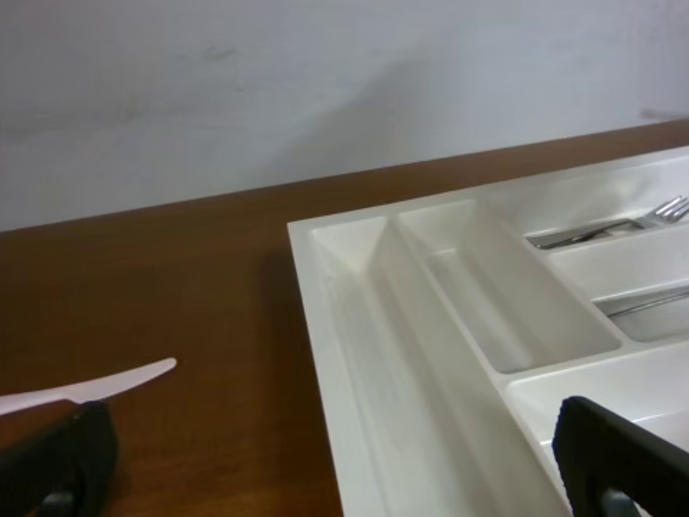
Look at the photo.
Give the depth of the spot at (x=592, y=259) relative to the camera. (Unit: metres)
0.349 metres

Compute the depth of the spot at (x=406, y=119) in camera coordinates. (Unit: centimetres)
60.2 centimetres

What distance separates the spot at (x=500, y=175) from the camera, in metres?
0.569 metres

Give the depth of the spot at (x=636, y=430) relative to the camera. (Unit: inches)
3.0 inches

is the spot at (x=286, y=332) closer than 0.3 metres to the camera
No

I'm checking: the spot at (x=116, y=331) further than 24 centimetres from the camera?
Yes

